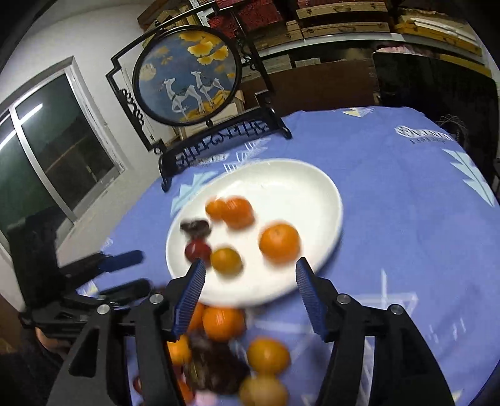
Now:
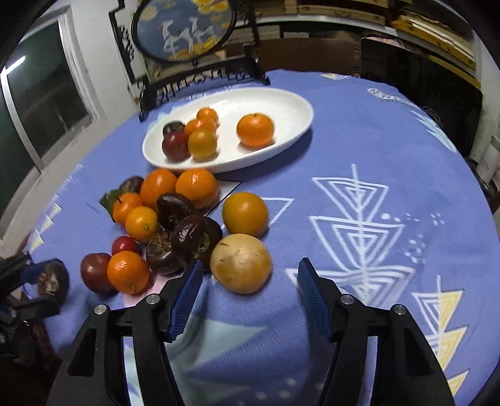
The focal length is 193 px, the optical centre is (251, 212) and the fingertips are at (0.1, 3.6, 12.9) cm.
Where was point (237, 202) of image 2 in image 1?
[260, 350]
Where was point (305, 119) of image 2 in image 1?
[333, 218]
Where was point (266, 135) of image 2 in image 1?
[291, 250]
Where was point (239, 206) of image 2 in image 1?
[261, 354]
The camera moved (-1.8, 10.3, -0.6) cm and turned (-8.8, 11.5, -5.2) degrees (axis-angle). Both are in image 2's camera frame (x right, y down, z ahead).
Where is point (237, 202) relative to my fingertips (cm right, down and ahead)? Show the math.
In image 1: (260, 350)
Lens distortion: too large to triangulate
Depth ≈ 14.7 cm
Right of the camera = (x − centre x) × depth ÷ focal length = (237 − 251) × 14.7 ÷ 193 = -1.1 cm
Down from the camera = (y − centre y) × depth ÷ focal length = (202 − 212) × 14.7 ÷ 193 = -0.8 cm
From the fingertips = (right, down, depth) − fingertips = (-1.1, -0.8, 14.7) − (0.1, 3.6, 12.9) = (-1.2, -4.4, 1.8) cm
Would closing now pinch that exact spot? no
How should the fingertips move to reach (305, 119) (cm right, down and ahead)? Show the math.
In image 1: (333, 218)
Lens distortion: too large to triangulate
Depth ≈ 22.8 cm
Right of the camera ≈ 7.2 cm
Down from the camera ≈ -12.5 cm
From the fingertips = (right, down, depth) − fingertips = (7.2, -12.5, 22.8) − (0.1, 3.6, 12.9) = (7.1, -16.1, 9.9) cm
Would closing now pinch that exact spot? no
